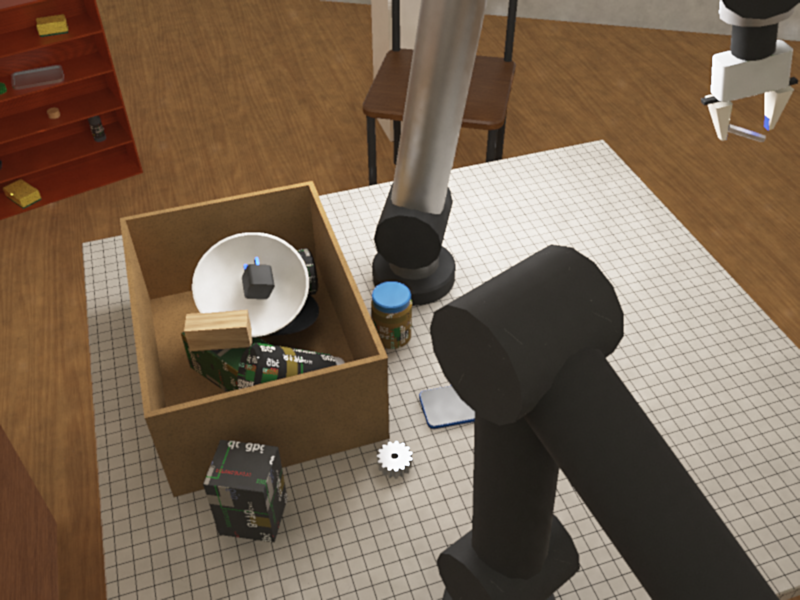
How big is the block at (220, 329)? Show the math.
Real span: about 8.8 cm
Edge pixels: (185, 332), (251, 328)
Span in pixels = sqrt((251 - 185)^2 + (332 - 328)^2) = 66 px
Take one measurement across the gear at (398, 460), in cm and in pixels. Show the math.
Real span: about 4.6 cm
Edge pixels: (377, 460), (411, 460)
Span in pixels = 411 - 377 = 34 px
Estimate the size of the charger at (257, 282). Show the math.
Real span: about 5.7 cm
Edge pixels: (254, 259), (260, 298)
Span in pixels = sqrt((260 - 254)^2 + (298 - 259)^2) = 39 px
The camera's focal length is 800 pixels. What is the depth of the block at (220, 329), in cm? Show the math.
Depth = focal length * real span / span in pixels = 800 * 8.8 / 66 = 106.7 cm
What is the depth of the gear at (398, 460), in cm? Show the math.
Depth = focal length * real span / span in pixels = 800 * 4.6 / 34 = 108.2 cm
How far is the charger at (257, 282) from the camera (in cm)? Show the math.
Depth = focal length * real span / span in pixels = 800 * 5.7 / 39 = 116.9 cm
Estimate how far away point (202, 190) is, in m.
2.93
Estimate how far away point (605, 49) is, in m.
3.70
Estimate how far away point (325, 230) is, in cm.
121.4
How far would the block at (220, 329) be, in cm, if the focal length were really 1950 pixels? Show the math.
Depth = focal length * real span / span in pixels = 1950 * 8.8 / 66 = 260.0 cm
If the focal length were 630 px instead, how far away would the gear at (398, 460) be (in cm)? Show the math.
Depth = focal length * real span / span in pixels = 630 * 4.6 / 34 = 85.2 cm
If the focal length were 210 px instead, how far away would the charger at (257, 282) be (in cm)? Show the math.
Depth = focal length * real span / span in pixels = 210 * 5.7 / 39 = 30.7 cm
